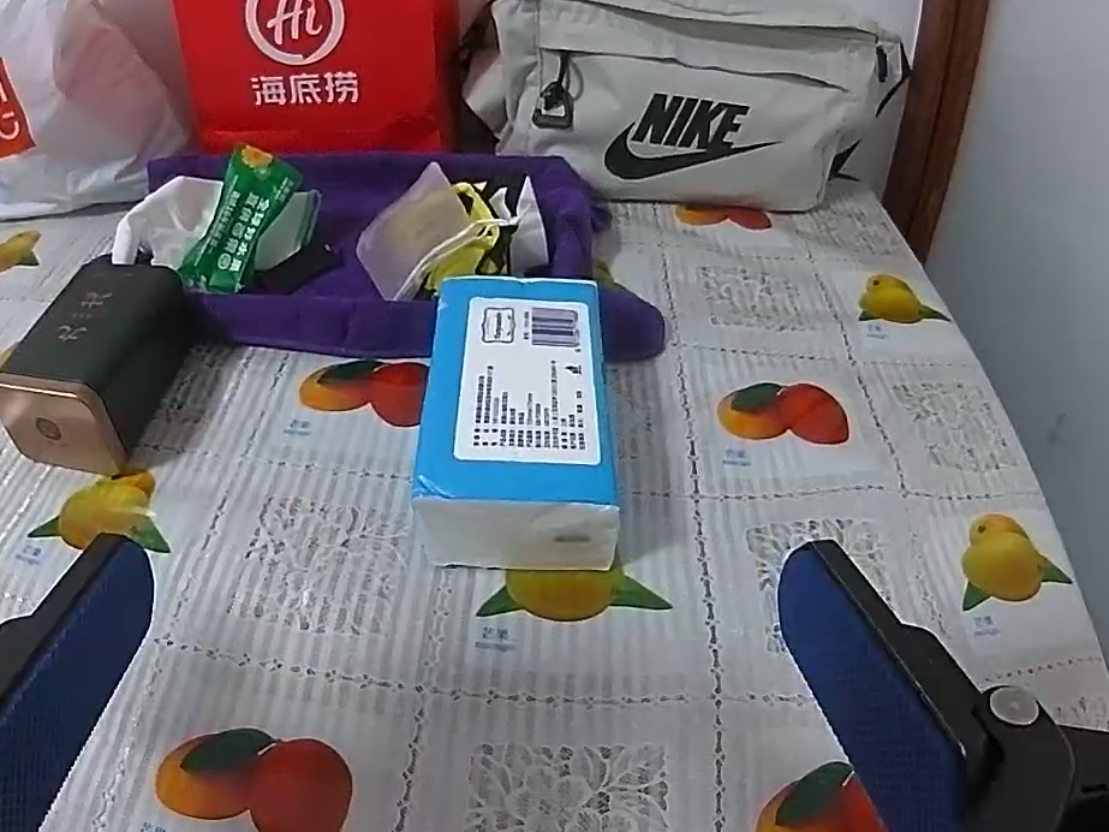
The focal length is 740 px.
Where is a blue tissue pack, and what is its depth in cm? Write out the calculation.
Position in the image: (514, 480)
Edge pixels: (420, 421), (609, 423)
Size in pixels = √((609 − 420)² + (423 − 421)²) = 189 px
Physical size ≈ 8.6 cm
Depth = focal length × physical size / size in pixels = 740 × 8.6 / 189 = 33.7 cm
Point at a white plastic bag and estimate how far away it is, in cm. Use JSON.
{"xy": [47, 111], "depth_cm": 52.5}
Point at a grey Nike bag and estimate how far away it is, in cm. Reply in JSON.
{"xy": [668, 89], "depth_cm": 54.8}
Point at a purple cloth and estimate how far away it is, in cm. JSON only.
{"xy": [341, 318], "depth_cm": 44.6}
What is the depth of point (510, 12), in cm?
56.2
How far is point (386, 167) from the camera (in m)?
0.605
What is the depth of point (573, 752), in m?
0.261
